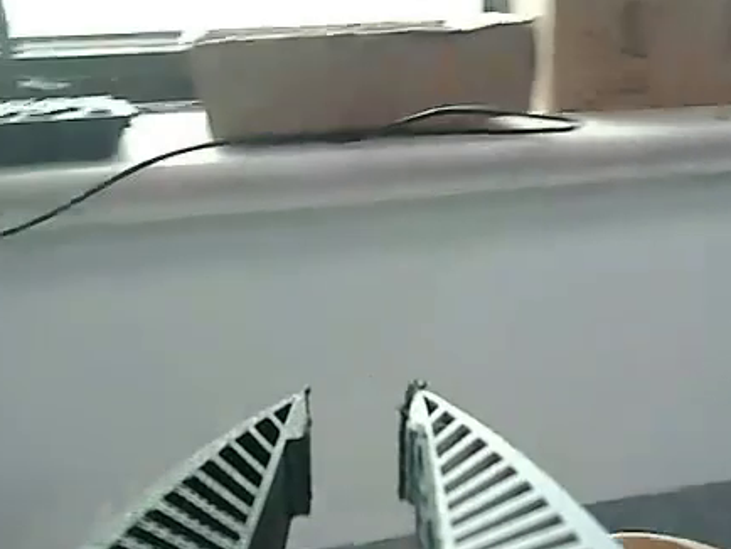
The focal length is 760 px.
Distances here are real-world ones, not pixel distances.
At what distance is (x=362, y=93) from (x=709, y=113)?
0.228m

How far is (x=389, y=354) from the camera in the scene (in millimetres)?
457

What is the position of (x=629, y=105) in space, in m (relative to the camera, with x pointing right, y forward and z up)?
(0.166, 0.487, 0.106)

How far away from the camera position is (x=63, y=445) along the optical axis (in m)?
0.422

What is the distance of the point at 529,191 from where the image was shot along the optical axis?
447mm

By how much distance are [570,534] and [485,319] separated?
0.377 metres

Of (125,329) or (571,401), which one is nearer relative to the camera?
(125,329)

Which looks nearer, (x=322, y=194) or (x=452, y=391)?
(x=322, y=194)

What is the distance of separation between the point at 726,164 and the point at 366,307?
22.4cm

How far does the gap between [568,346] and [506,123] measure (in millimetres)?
153

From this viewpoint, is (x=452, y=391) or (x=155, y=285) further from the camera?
(x=452, y=391)

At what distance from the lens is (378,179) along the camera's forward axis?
0.398 m

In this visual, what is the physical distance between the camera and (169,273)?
40.6 centimetres

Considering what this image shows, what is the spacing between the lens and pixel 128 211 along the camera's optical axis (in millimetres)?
372

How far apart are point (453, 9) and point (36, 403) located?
466 mm

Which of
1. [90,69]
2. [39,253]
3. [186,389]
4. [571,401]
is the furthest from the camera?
[90,69]

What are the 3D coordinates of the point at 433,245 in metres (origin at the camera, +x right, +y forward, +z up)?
(0.040, 0.442, 0.017)

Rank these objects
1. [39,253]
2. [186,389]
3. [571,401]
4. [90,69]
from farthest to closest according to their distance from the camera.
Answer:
[90,69], [571,401], [186,389], [39,253]

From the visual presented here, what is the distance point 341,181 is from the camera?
1.286 ft

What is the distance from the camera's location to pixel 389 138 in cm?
40.5

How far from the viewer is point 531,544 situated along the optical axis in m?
0.091

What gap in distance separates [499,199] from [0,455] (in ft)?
1.032

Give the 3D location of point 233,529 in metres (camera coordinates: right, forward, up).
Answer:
(-0.017, 0.099, -0.033)
